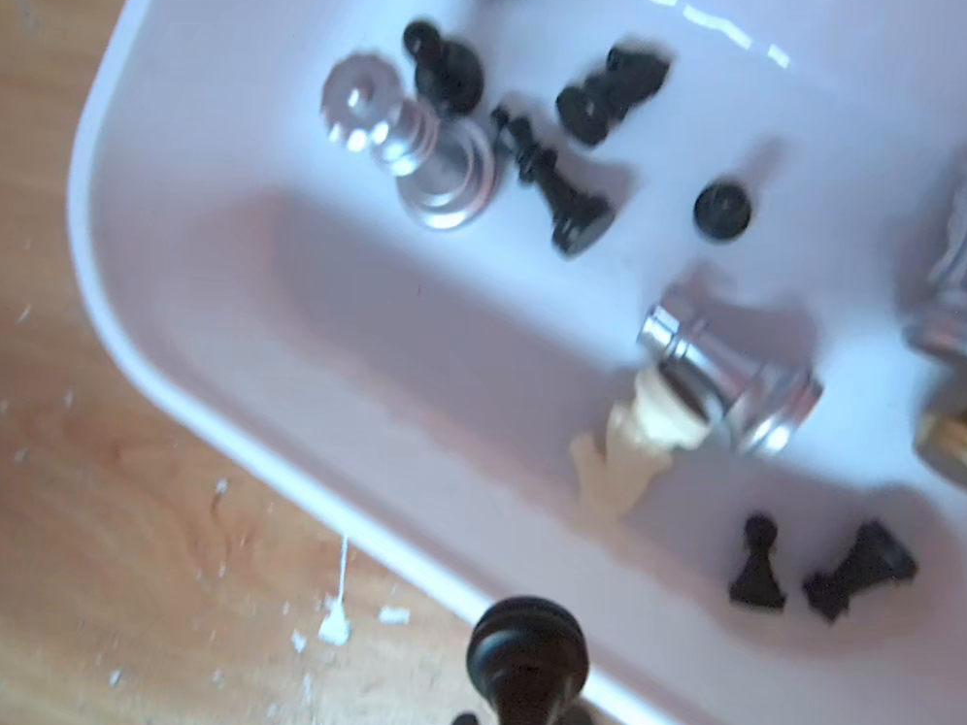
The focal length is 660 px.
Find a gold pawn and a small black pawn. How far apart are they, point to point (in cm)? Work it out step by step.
Gold pawn: pixel (966, 444), depth ≈ 16.2 cm
Small black pawn: pixel (449, 71), depth ≈ 18.6 cm
Offset across the image ≈ 16.2 cm
Depth offset = 18.6 - 16.2 = 2.4 cm
Distance = √(offset across the image² + depth offset²) = √(16.2² + 2.4²) = 16.4 cm
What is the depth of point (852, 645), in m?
0.189
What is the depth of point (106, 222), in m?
0.157
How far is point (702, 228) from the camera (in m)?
0.186
